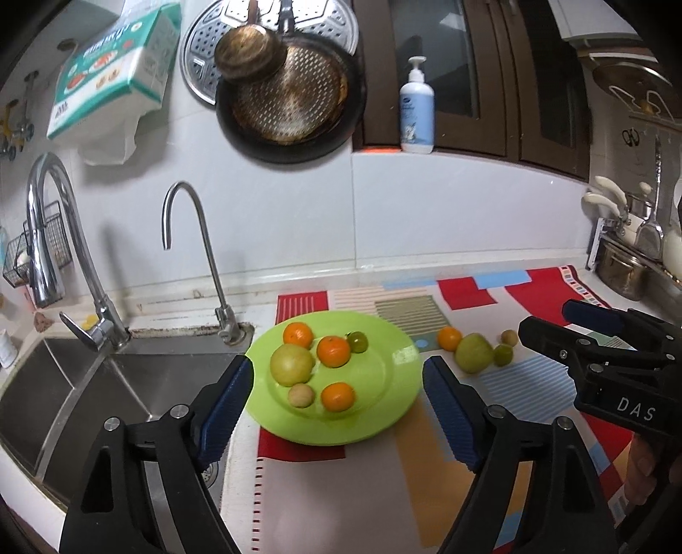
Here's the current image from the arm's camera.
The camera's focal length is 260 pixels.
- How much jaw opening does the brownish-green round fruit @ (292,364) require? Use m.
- 0.048 meters or so.
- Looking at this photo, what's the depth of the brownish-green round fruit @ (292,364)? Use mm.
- Roughly 274 millimeters.
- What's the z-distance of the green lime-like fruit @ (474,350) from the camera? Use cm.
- It's 27.5 centimeters away.
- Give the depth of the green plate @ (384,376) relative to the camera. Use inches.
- 11.7 inches or so.
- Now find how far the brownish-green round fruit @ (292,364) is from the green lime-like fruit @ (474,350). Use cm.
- Close to 21.1 centimeters.
